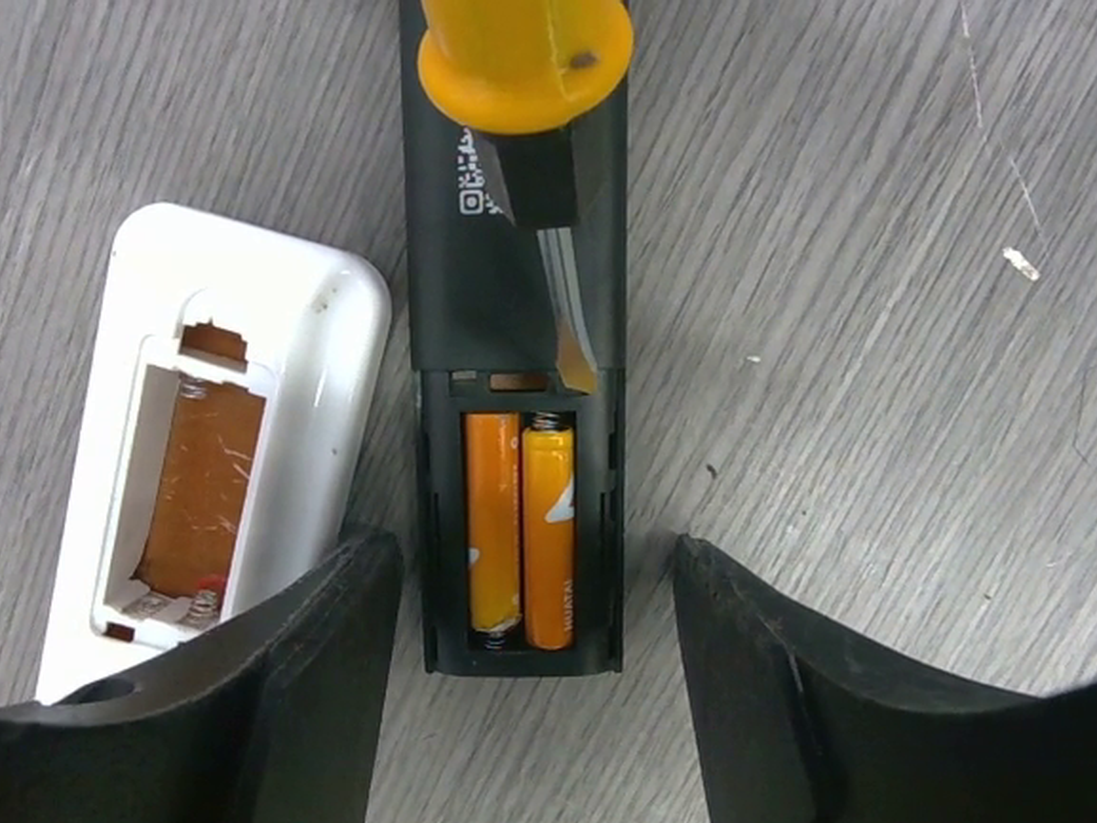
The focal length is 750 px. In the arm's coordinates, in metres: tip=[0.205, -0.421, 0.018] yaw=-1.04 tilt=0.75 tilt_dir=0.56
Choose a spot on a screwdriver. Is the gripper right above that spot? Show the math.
Screwdriver: at (516, 71)
Spot straight below the gripper: (536, 551)
Error right in the picture ≈ 0.002 m
Error up in the picture ≈ 0.060 m
Picture right, in the arm's axes = (cos(yaw), sin(yaw)) = (cos(-1.04), sin(-1.04)) = (0.506, -0.862)
Picture up, in the arm's axes = (-sin(yaw), cos(yaw)) = (0.862, 0.506)
Move = error right × picture right + error up × picture up = 0.002 × (0.506, -0.862) + 0.060 × (0.862, 0.506) = (0.053, 0.029) m
Target = tip + move = (0.205, -0.421) + (0.053, 0.029) = (0.258, -0.392) m
Distance to move = √(0.053² + 0.029²) = 0.060 m
Lined up (within 0.02 m)? 0.060 ≥ 0.02, so no
